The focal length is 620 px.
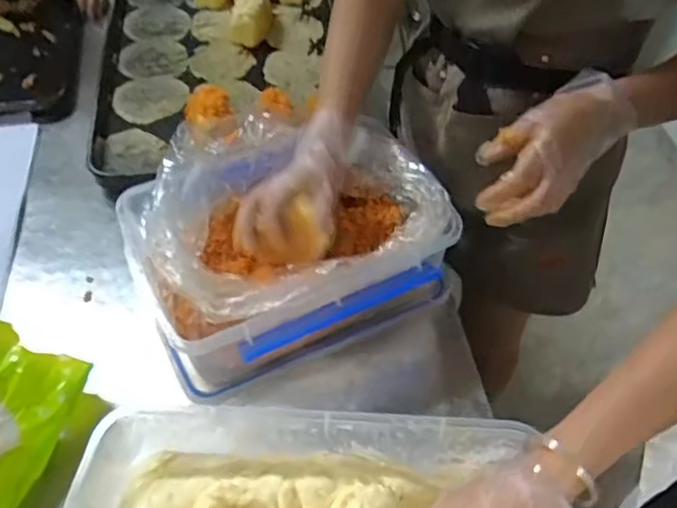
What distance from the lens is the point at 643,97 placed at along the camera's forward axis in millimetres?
629

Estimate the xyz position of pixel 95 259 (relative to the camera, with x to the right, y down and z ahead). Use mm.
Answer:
(-323, 8, 835)

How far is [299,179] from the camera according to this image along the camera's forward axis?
709 mm

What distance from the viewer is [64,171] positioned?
3.008 ft

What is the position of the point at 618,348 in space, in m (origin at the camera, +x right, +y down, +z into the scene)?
(0.708, 0.238, 1.563)

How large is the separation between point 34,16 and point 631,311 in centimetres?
157.7

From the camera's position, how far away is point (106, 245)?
852 mm

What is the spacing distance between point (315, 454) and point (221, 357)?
0.17 meters

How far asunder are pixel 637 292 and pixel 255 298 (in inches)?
55.85

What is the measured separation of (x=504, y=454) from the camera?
0.58 meters

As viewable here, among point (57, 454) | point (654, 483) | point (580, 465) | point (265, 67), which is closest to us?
point (580, 465)

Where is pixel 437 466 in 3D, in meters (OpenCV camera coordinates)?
(0.096, 0.207, 0.604)

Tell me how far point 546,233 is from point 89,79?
755mm

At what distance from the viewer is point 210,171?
0.76 m

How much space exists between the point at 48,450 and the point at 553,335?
1267mm

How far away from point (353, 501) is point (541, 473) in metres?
0.19

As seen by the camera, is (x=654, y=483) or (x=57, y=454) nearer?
(x=654, y=483)

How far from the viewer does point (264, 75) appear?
1049 mm

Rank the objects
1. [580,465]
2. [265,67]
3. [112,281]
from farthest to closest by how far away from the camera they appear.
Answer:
[265,67] > [112,281] > [580,465]

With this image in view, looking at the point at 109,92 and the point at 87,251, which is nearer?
the point at 87,251

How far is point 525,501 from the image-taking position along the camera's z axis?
0.43 metres

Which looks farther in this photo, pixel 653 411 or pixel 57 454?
pixel 57 454

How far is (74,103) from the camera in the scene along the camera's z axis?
999 mm
